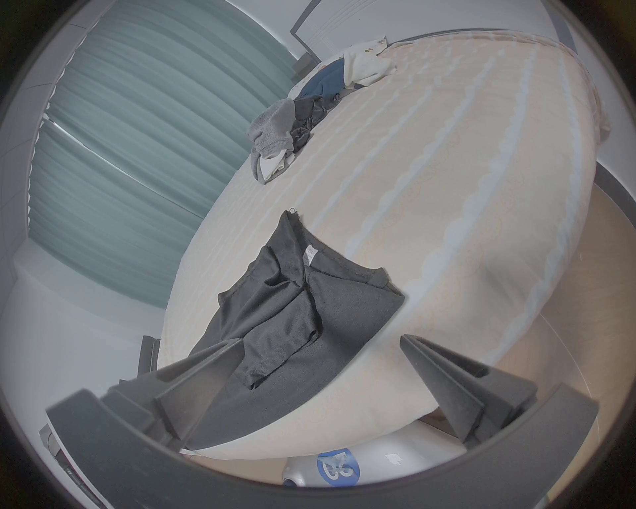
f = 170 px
Prompt: Tell me how much more distant the spot at (201, 258) is than the spot at (202, 277). Use cm.
Response: 14.1

Prompt: Tell me how much more distant the spot at (211, 298) is than the spot at (305, 383). Use cm.
Response: 24.7

Prompt: Tell me how much more distant the spot at (221, 173) is than the spot at (293, 185). Use cm.
Response: 104.3

Prompt: At what distance from the camera does the spot at (358, 263) appear, in cm?
Response: 15.6

Prompt: Taking depth into account, what's the distance between the spot at (211, 298) and the spot at (293, 185), in cm?
Response: 32.9

Prompt: Let me check the distance from the spot at (305, 383) to the spot at (221, 173). Use cm.
Response: 174.2

